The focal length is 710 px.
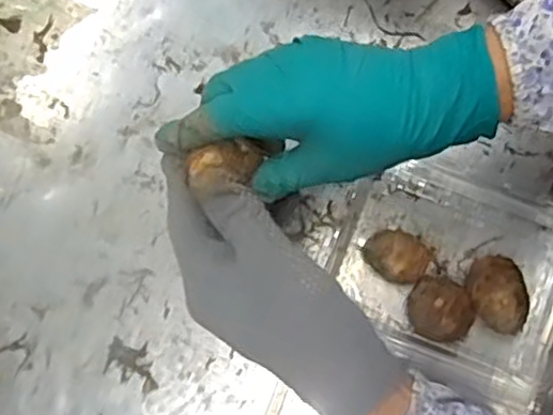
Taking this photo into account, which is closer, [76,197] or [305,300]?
[305,300]

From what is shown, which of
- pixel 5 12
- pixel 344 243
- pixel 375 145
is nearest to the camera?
pixel 375 145

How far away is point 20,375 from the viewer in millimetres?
535

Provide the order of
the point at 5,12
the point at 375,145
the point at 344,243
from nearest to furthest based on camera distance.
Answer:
1. the point at 375,145
2. the point at 344,243
3. the point at 5,12

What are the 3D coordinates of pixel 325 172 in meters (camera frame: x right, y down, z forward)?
(0.025, -0.017, 0.354)

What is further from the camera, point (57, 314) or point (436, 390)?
point (57, 314)

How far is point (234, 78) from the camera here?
1.192ft

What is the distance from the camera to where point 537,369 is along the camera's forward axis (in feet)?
1.605

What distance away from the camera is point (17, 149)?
1.843ft

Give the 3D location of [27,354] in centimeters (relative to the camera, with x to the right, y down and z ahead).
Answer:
(-17.7, 10.4, 53.6)

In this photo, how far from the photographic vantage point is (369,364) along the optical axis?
1.170 ft

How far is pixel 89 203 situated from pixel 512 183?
31.8 centimetres

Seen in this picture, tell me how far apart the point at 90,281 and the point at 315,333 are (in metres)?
0.242

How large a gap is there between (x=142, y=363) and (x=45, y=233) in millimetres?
122

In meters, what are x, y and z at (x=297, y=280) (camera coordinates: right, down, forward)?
(0.011, 0.035, 0.347)

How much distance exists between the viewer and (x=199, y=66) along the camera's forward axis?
1.839 feet

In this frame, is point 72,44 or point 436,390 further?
point 72,44

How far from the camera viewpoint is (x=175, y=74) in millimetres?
562

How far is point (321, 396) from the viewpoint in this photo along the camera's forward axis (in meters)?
0.358

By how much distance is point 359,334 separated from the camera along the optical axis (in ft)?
1.169

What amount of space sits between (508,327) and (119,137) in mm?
319

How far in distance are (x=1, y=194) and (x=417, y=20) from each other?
1.132 ft

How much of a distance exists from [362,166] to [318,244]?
0.592 ft
